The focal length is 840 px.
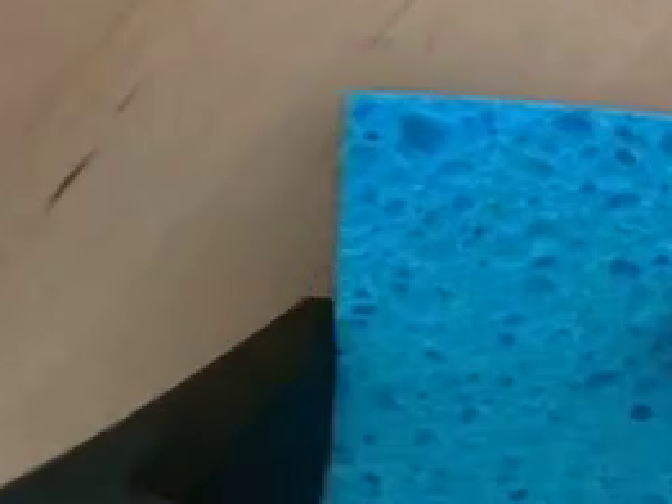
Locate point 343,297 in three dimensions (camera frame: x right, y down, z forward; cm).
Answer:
(0.1, 0.5, 10.0)

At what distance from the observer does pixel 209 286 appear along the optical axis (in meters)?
0.117

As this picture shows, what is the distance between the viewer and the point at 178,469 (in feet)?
0.218

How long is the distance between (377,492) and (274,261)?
0.033 m

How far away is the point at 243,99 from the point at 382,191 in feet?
0.087

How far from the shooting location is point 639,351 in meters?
0.103

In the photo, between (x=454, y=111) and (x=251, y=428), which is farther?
(x=454, y=111)

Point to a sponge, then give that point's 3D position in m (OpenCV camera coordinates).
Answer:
(539,343), at (0.025, 0.011, 0.102)

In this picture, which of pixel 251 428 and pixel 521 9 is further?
pixel 521 9

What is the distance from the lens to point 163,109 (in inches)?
4.42

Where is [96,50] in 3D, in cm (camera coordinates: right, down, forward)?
(-3.1, -2.6, 11.1)

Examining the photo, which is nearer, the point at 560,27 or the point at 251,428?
the point at 251,428

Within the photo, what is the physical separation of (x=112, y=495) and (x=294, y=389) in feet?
0.084

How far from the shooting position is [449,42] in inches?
4.37

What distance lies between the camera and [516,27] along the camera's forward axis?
4.35 inches

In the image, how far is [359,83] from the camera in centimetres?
11.2

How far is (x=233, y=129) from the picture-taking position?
11.3 cm

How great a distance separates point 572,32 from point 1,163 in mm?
78
